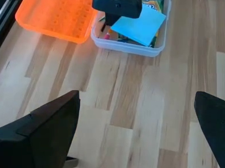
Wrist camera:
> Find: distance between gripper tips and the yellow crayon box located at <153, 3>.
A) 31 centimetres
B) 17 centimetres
A
